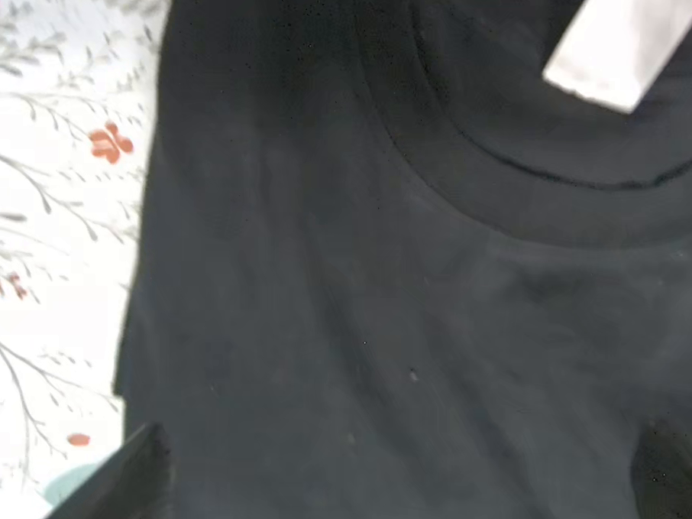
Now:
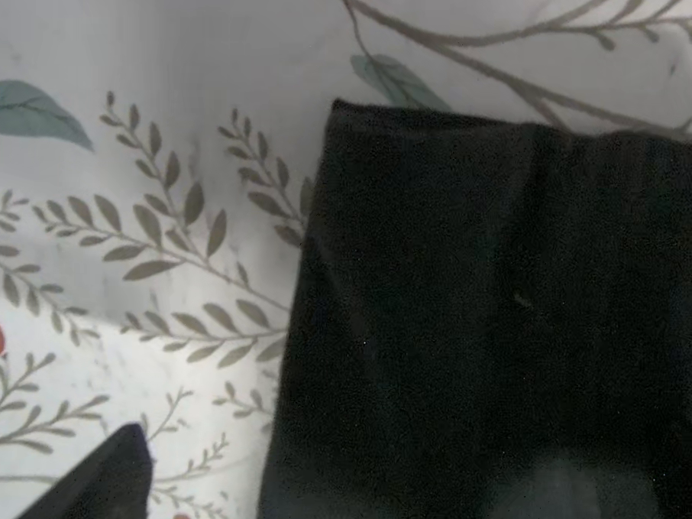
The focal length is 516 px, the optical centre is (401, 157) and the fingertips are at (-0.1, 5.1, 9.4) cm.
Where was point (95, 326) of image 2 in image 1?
out of view
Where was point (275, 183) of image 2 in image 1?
out of view
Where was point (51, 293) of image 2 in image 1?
out of view
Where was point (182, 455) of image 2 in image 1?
[112, 78]
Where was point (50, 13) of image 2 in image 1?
out of view
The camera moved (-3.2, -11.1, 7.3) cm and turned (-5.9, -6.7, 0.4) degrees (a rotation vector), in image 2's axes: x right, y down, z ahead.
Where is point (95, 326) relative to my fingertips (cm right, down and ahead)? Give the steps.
Same point in image 1: out of view, so can't triangulate
Depth ≈ 11.6 cm
Right of the camera ≈ -6.9 cm
Down from the camera ≈ 3.6 cm
From the fingertips = (right, down, depth) - fingertips = (-6.9, 3.6, 11.6) - (-0.1, 5.1, 9.4) = (-6.8, -1.5, 2.2) cm
Would the fingertips close on that exact spot? no
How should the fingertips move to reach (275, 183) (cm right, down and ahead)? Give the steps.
Same point in image 1: out of view, so can't triangulate
Depth ≈ 11.0 cm
Right of the camera = (x - centre x) · depth / focal length = (275 - 401) · 11.0 / 516 = -2.7 cm
Down from the camera = (y - centre y) · depth / focal length = (183 - 157) · 11.0 / 516 = 0.6 cm
From the fingertips = (right, down, depth) - fingertips = (-2.7, 0.6, 11.0) - (-0.1, 5.1, 9.4) = (-2.6, -4.5, 1.6) cm
Would the fingertips close on that exact spot? no
